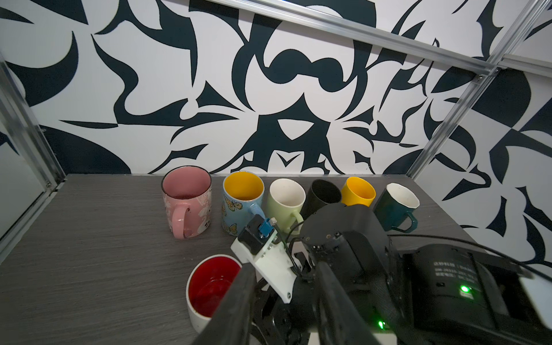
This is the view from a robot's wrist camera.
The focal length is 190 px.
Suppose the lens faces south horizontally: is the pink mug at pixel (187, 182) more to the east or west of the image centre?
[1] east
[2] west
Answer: [1] east
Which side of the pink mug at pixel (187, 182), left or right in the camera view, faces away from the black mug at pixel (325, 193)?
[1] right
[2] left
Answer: [2] left
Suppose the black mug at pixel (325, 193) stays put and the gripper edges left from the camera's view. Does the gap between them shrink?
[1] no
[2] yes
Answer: [1] no
